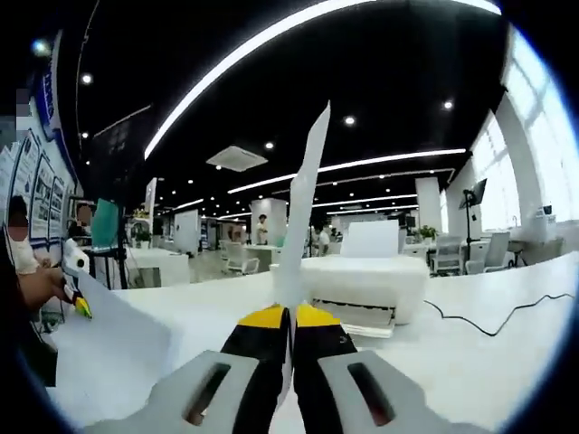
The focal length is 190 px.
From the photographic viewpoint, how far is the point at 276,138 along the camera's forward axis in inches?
134.28

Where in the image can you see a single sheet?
[303, 217]

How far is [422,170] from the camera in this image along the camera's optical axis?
4035 mm

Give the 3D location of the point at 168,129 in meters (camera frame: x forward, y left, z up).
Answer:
(2.248, 1.822, 1.379)

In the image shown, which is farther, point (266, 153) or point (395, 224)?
point (266, 153)

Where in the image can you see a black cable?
(491, 334)

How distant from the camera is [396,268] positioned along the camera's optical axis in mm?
358

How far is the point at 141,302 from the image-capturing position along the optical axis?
1.468ft

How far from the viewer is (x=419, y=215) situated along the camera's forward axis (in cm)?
446.5

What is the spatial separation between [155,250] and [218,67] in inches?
103.29

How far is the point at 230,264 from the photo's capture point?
3.595 metres

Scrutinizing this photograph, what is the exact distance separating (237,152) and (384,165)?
11.652 ft

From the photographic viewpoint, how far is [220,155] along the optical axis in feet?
10.624

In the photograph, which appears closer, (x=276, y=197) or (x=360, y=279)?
(x=360, y=279)

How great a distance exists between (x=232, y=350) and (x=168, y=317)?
497mm

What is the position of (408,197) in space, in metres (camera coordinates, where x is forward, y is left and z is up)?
(4.911, -3.630, 0.680)

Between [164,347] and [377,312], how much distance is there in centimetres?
50.6

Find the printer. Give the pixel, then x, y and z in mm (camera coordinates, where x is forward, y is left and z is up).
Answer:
(362, 282), at (375, -160, -135)

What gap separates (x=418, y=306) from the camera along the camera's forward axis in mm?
318

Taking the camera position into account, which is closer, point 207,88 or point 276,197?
point 207,88
